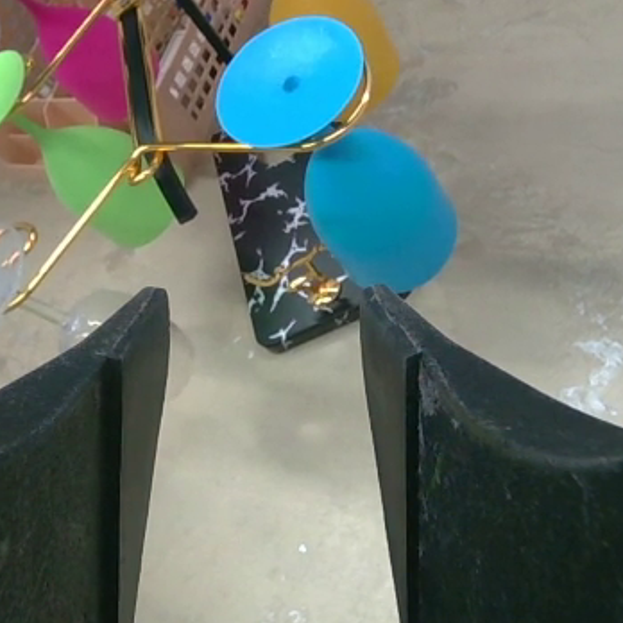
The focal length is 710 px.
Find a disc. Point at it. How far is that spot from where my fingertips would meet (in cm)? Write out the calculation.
Where the fingertips would meet: pixel (262, 299), depth ≈ 15.0 cm
Disc: pixel (294, 76), depth ≈ 33.4 cm
Ahead = object depth − fingertip depth = 33.4 − 15.0 = 18.4 cm
Right of the fingertips ≈ 1.4 cm
Down from the fingertips ≈ -8.6 cm
Distance = √(ahead² + right² + down²) = √(18.4² + 1.4² + (-8.6)²) = 20.4 cm
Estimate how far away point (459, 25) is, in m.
0.692
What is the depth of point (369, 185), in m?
0.380
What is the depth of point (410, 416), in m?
0.098
